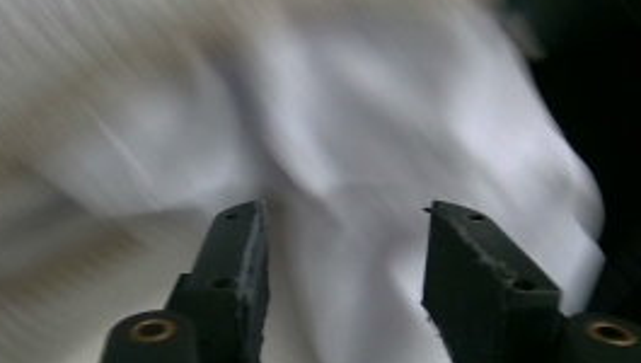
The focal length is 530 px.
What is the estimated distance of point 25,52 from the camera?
0.149 m

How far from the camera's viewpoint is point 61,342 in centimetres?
12.7

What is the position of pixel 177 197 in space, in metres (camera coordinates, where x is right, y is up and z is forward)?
(-0.046, -0.005, 0.167)

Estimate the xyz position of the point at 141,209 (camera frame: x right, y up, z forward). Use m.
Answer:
(-0.054, -0.008, 0.157)

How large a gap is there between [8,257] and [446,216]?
0.348 ft

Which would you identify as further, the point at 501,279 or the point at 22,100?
the point at 22,100

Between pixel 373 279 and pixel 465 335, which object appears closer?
pixel 465 335

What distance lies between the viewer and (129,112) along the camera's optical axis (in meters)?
0.165

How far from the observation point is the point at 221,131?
187 mm

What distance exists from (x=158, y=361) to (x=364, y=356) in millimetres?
146

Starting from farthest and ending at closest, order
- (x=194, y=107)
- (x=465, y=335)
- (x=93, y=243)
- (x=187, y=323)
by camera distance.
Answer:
(x=194, y=107) > (x=93, y=243) > (x=465, y=335) > (x=187, y=323)

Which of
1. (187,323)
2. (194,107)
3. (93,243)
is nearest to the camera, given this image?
(187,323)

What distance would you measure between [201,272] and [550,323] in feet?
0.171

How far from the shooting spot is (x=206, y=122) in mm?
184

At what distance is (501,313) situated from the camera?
0.252ft

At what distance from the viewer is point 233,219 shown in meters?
0.105

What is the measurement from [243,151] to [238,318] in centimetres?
12.3

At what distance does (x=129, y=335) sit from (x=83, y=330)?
8.0 cm

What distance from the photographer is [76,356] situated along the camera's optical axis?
0.128 meters

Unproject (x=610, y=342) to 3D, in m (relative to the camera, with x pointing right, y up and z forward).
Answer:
(0.040, -0.022, 0.072)

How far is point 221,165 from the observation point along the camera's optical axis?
18.3 cm

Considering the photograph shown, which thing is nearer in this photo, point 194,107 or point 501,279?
point 501,279
